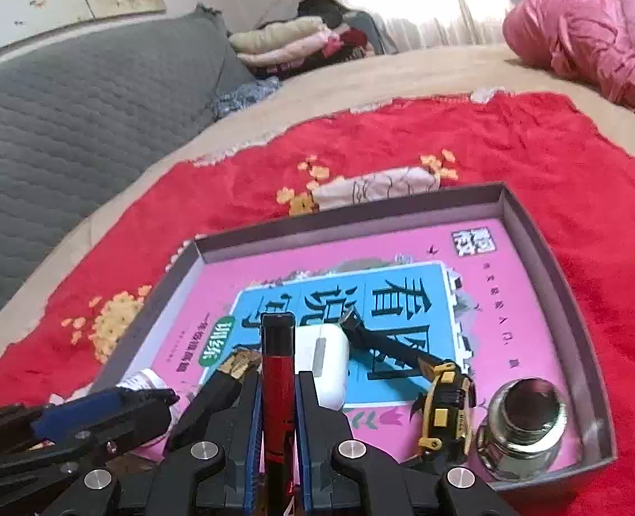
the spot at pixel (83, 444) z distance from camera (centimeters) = 9.2
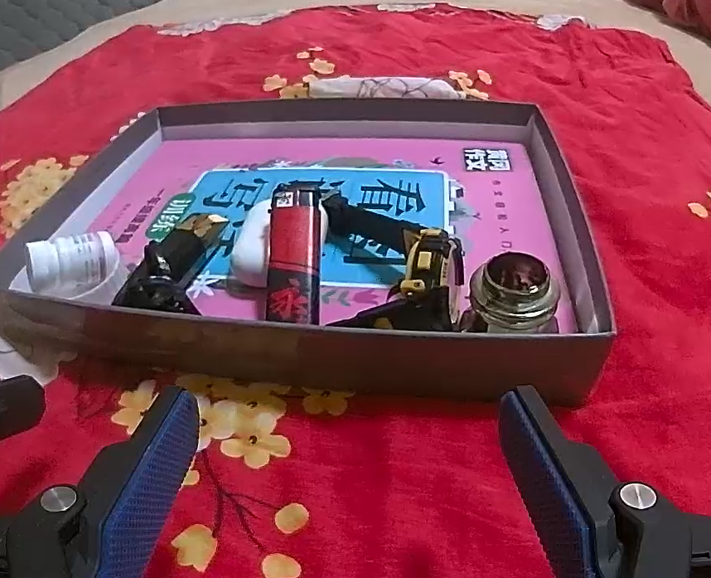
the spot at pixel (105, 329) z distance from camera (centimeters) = 21.1
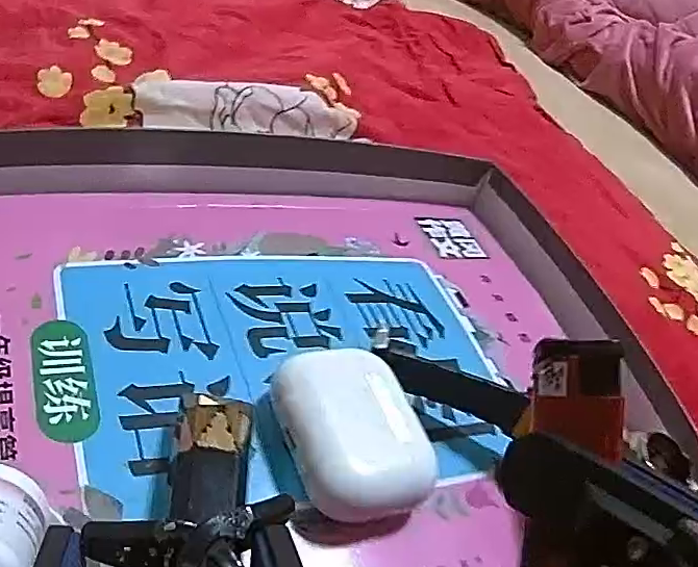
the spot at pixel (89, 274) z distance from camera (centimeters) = 22.9
